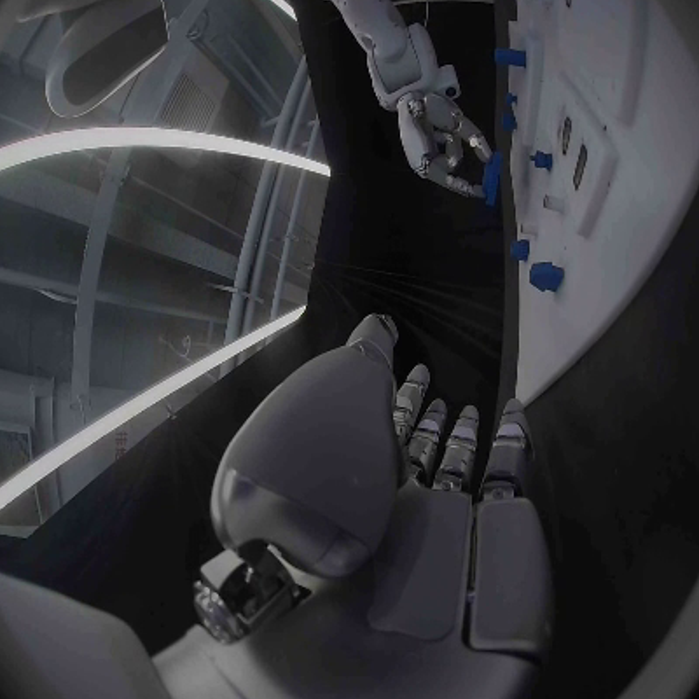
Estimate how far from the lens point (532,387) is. around 0.17 meters
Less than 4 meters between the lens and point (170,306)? yes
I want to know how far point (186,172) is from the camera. around 1.70 meters
